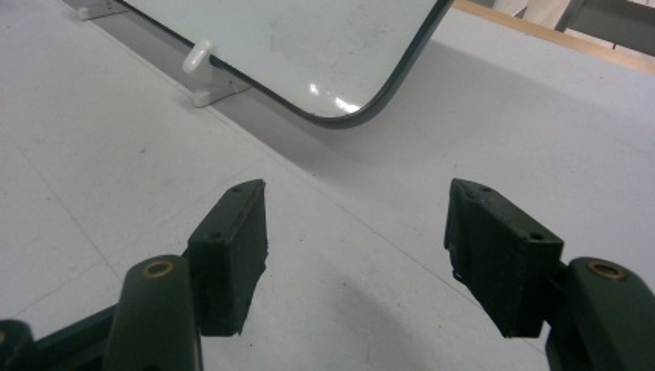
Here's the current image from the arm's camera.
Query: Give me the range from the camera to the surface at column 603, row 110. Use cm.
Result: 25.1 centimeters or so.
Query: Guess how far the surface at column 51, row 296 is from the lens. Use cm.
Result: Around 13.0 centimeters.
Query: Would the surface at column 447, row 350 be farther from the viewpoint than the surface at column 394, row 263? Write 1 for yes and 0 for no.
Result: 0
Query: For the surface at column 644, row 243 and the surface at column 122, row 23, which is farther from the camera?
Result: My answer is the surface at column 122, row 23.
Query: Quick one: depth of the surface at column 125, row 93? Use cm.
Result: Somewhere near 22.1 centimeters.
